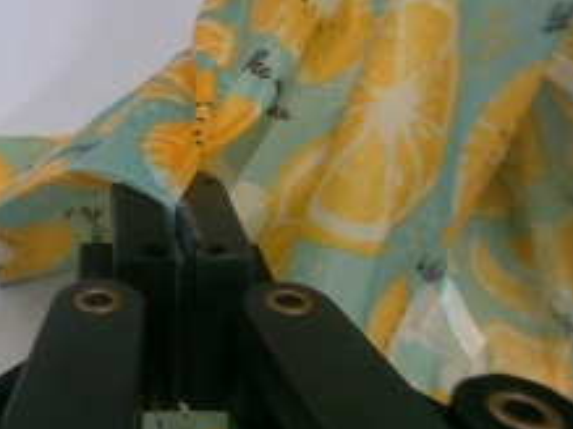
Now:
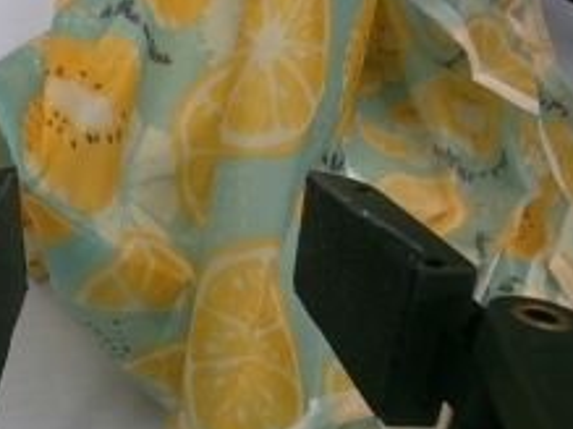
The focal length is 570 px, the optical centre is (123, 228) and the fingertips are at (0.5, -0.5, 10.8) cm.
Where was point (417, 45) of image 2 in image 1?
[548, 173]
